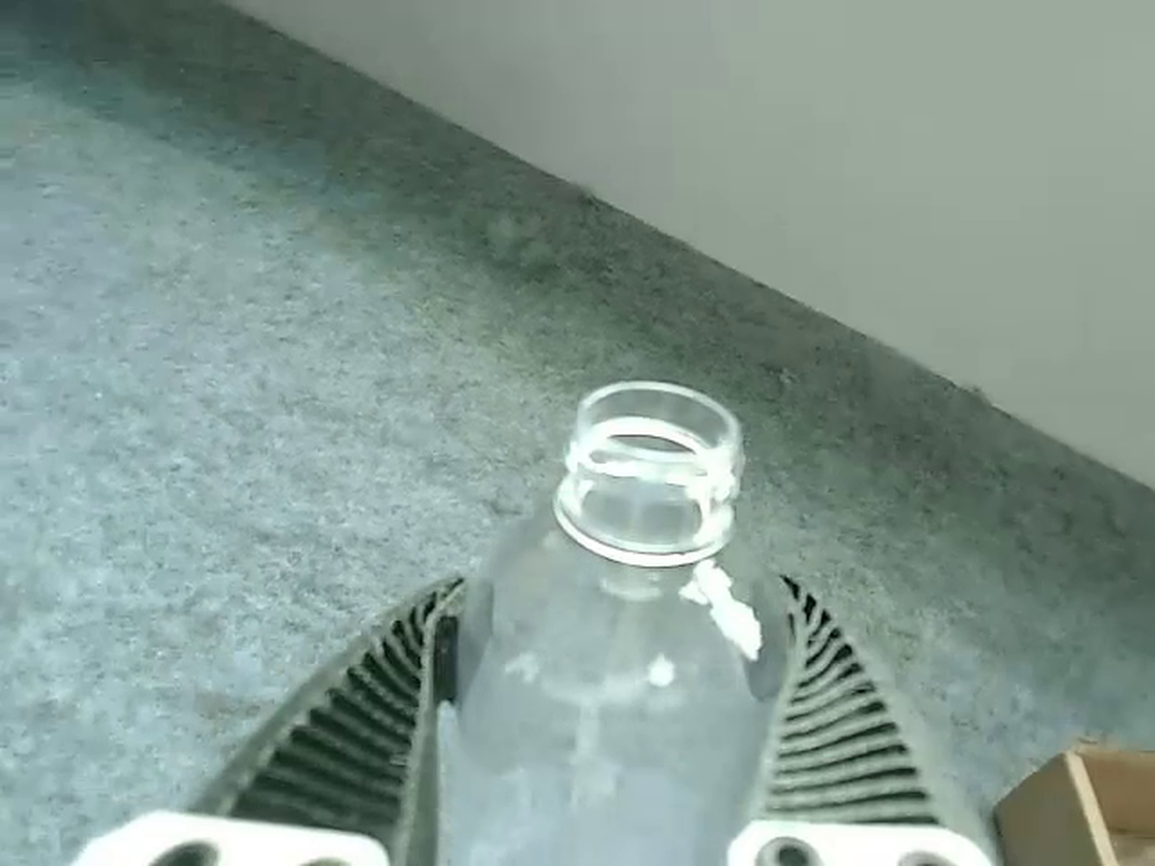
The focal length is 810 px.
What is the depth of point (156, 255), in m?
0.36
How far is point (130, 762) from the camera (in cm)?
21.6
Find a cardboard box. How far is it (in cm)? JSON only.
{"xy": [1085, 810], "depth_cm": 22.6}
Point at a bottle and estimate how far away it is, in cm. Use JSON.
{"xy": [623, 659], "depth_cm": 9.3}
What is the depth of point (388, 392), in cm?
33.3
